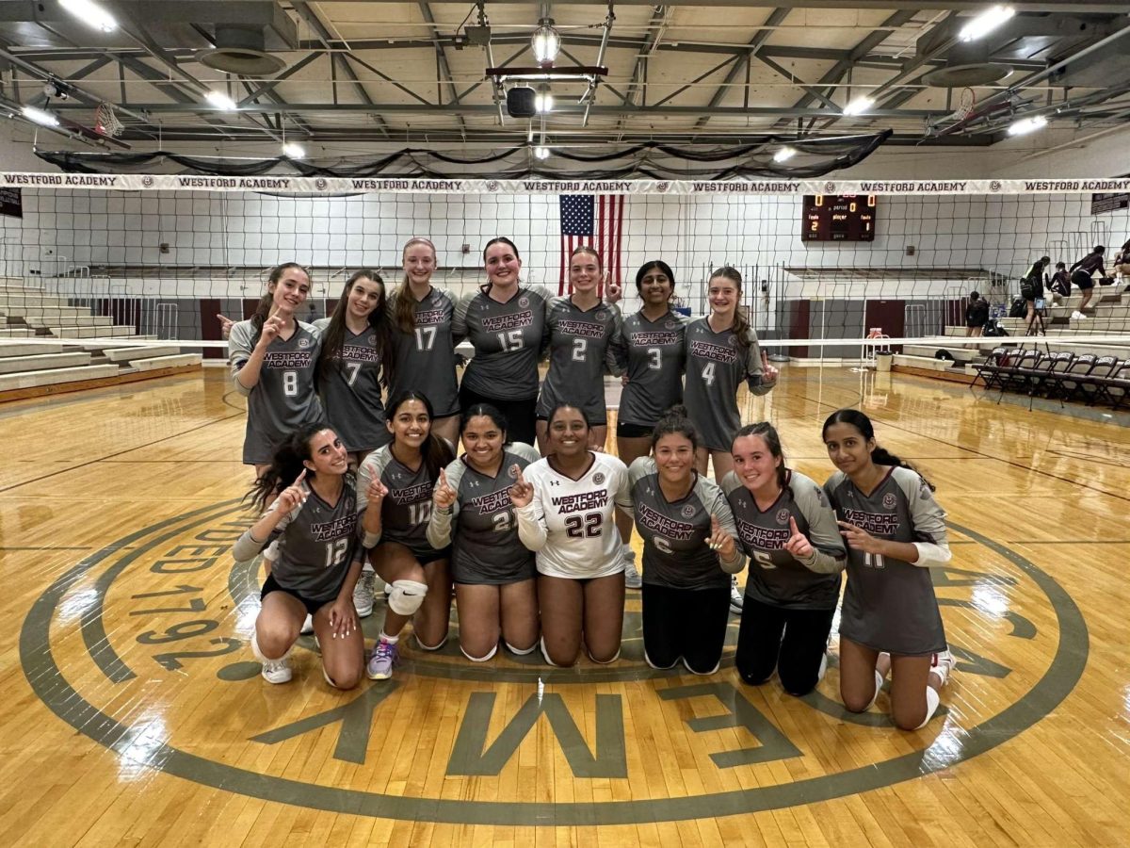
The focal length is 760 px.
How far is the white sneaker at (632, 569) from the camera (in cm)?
394.1
